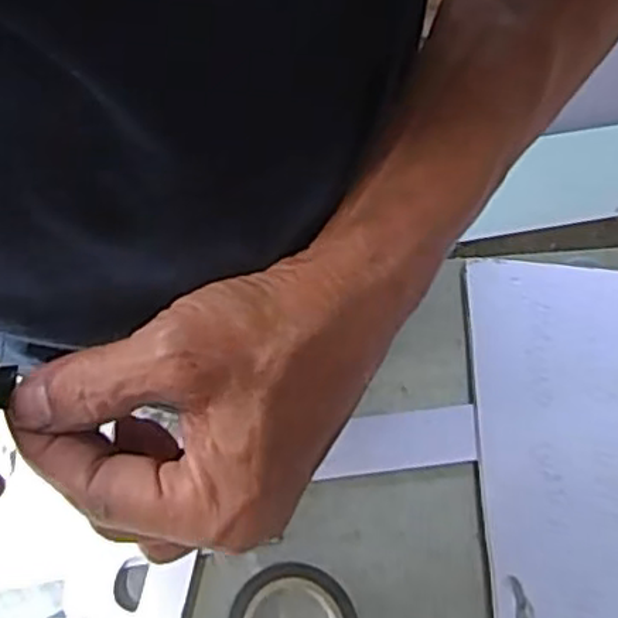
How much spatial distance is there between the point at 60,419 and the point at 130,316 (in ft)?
0.28

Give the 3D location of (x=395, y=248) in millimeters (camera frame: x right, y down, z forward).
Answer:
(27, -21, 259)

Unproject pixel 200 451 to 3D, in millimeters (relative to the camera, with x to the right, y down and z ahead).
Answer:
(-34, 41, 251)

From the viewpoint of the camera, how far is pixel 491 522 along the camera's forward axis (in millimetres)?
441

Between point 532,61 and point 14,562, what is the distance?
0.32 meters

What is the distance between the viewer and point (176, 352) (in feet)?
0.78

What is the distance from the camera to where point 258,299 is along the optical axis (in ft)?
0.81

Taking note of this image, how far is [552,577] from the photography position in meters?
0.43

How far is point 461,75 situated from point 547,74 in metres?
0.03

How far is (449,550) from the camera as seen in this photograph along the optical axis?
1.440ft

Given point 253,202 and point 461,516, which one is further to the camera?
point 461,516

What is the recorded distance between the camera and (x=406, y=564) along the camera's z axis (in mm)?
431

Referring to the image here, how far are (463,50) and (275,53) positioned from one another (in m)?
0.09

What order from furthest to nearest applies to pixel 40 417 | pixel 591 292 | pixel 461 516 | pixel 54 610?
pixel 591 292 → pixel 461 516 → pixel 54 610 → pixel 40 417

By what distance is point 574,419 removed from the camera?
0.47 m

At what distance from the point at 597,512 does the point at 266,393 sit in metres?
0.27

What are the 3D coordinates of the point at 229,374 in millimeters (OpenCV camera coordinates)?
(-24, 18, 243)

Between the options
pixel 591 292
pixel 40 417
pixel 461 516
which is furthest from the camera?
pixel 591 292

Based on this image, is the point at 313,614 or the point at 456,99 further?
the point at 313,614

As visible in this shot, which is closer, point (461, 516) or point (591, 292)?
point (461, 516)

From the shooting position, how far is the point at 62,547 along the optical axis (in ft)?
1.33

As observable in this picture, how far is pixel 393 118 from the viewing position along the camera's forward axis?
0.972ft

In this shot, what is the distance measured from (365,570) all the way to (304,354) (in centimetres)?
21.7
